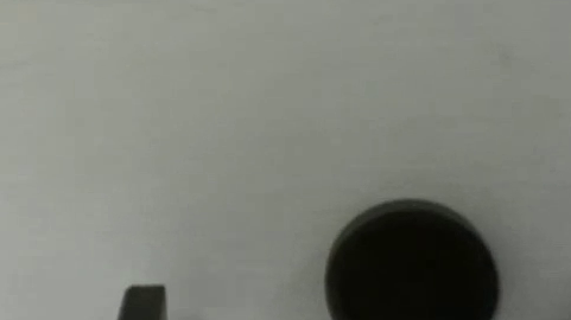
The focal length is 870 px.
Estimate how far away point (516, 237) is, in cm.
16.1
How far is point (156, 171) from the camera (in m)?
0.17
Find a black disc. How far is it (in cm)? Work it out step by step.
Pixel: (413, 283)
Opposite edges: (325, 283), (497, 283)
Size in pixels = 497 - 325 = 172 px
Real size ≈ 3.1 cm
Distance from the camera = focal length * real size / size in pixels = 870 * 3.1 / 172 = 15.7 cm
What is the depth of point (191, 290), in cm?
17.3
